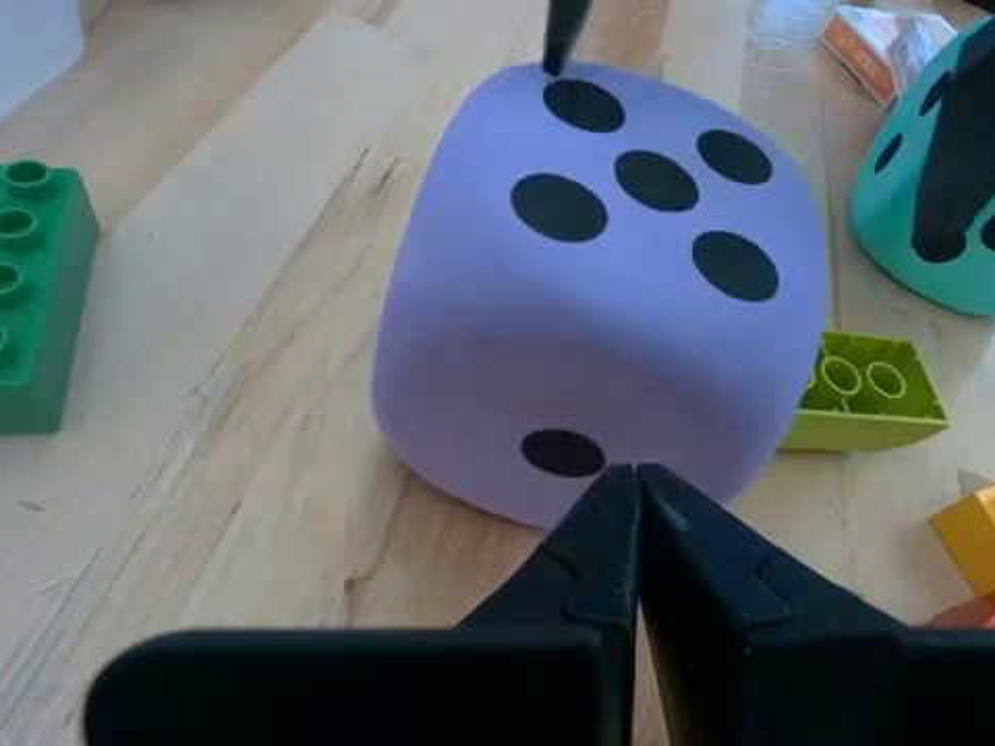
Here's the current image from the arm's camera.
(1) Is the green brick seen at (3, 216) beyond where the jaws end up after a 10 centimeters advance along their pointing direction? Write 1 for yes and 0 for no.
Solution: 0
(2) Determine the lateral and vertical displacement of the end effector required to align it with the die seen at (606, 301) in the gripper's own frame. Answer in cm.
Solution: 0.6 left, 3.0 up
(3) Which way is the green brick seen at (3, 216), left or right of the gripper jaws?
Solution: left
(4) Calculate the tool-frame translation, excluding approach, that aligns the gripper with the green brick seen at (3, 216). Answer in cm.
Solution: 13.9 left, 3.9 up
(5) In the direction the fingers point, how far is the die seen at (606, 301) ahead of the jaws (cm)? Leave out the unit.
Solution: 0.8
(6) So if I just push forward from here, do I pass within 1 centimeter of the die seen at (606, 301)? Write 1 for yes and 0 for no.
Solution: 0
